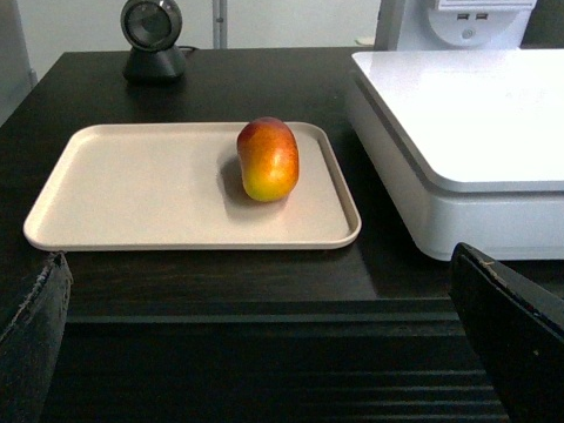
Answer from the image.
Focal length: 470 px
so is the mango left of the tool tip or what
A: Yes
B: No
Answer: B: No
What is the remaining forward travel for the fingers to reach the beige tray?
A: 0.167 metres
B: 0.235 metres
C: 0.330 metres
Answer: C: 0.330 metres
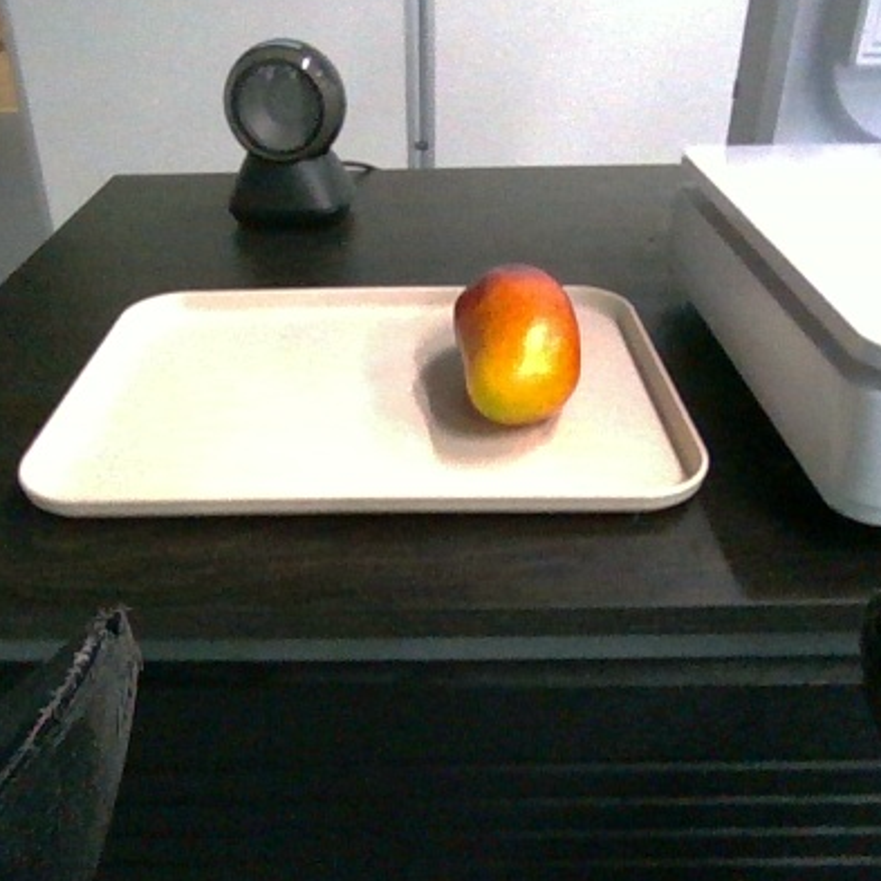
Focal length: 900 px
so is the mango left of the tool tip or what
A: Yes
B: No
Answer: B: No
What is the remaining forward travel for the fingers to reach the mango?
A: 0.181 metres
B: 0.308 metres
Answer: B: 0.308 metres
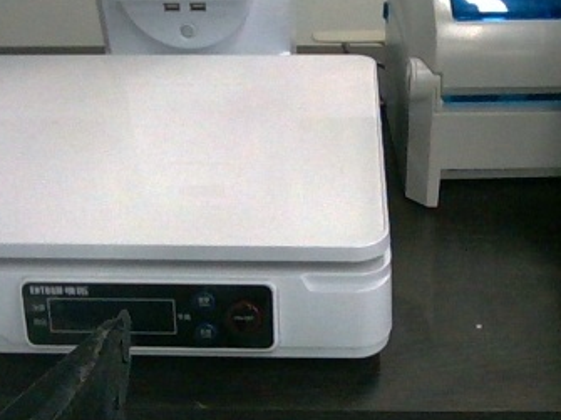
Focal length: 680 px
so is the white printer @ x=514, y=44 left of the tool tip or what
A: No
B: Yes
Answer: A: No
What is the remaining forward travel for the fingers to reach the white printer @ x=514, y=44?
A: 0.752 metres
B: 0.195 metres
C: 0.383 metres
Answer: C: 0.383 metres
